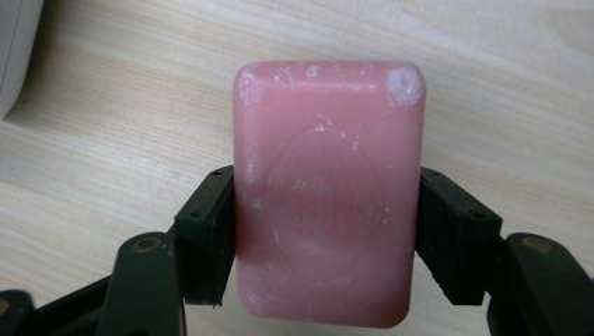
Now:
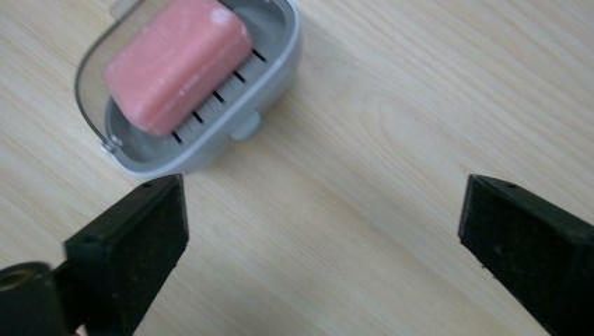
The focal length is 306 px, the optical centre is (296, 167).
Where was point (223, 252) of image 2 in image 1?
[95, 208]
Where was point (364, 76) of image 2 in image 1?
out of view
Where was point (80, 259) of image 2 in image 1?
on the gripper
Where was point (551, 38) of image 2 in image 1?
out of view
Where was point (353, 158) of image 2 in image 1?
[193, 20]
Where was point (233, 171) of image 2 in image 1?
[62, 105]
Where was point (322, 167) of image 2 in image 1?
[159, 50]
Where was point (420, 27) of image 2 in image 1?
out of view
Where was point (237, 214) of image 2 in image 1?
[90, 157]
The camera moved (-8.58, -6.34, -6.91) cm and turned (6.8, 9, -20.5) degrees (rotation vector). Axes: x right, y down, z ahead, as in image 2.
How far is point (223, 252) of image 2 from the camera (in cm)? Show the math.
Same point in image 1: (95, 208)
Lens distortion: small
With the camera's turn undone = (95, 208) rotated by (-6.8, -9, 20.5) degrees = (7, 159)
Disparity in x = 7 - 223 = -216 px
Pixels from centre = 7 - 296 = -289 px
Depth = (focal length · move right - pixels from centre · move ahead) / disparity = (306 · (-8.58) - (-289) · (-6.91)) / (-216) = (-2625.48 - 1996.99) / (-216) = -4622.47 / (-216) = 21.4 cm
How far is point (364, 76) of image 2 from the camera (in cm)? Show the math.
Same point in image 1: out of view, so can't triangulate
Estimated depth ≈ 21.3 cm
